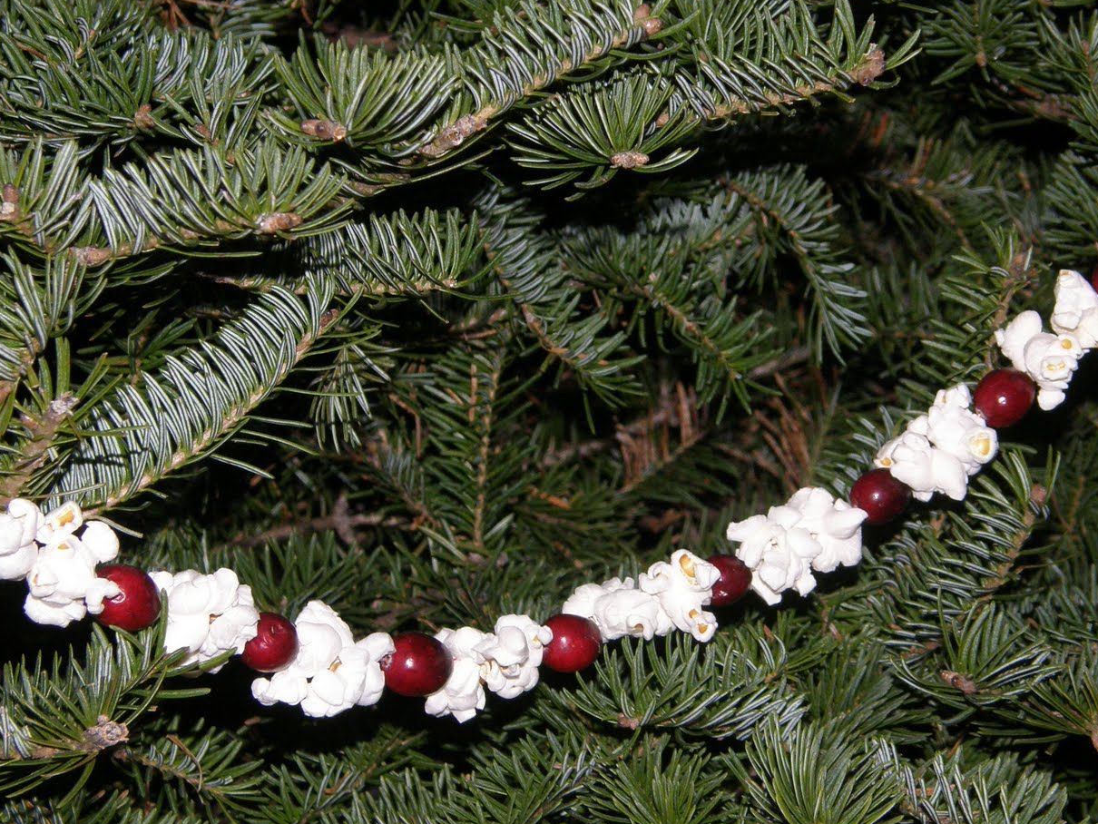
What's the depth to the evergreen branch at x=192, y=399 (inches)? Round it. 18 inches
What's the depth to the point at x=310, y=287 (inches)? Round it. 19 inches
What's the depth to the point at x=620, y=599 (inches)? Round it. 20 inches
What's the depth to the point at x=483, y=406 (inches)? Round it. 21 inches
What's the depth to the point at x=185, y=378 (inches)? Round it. 18 inches
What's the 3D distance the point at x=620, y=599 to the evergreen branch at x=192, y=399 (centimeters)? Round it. 12 centimeters
